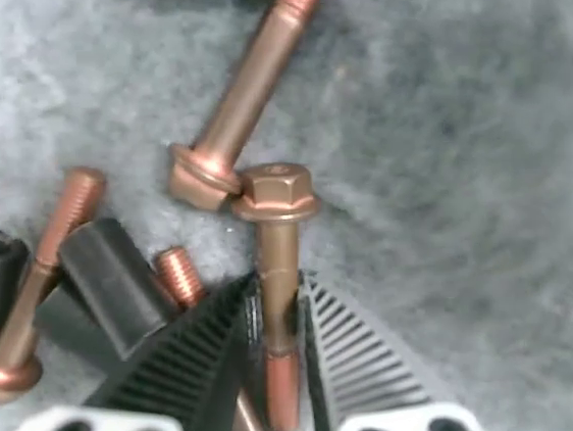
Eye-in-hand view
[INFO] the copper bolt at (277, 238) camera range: 10.7 cm
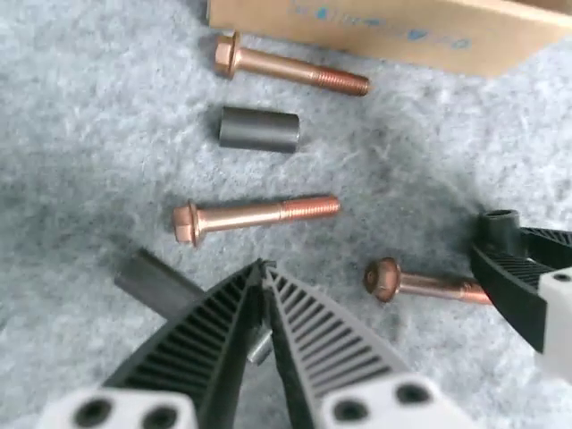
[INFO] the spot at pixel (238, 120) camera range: 16.7 cm
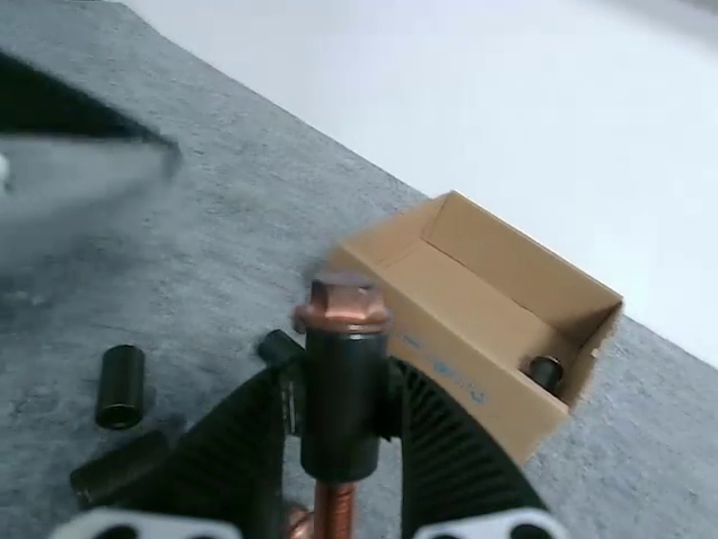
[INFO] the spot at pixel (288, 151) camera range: 47.7 cm
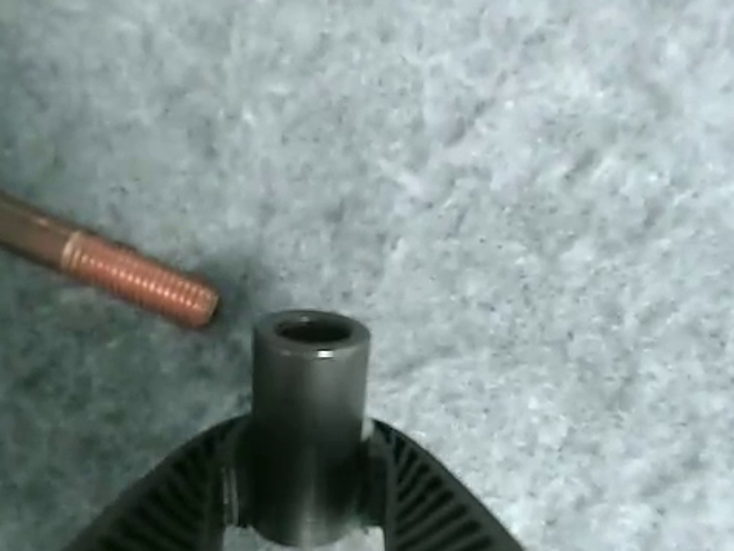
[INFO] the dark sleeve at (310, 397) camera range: 10.2 cm
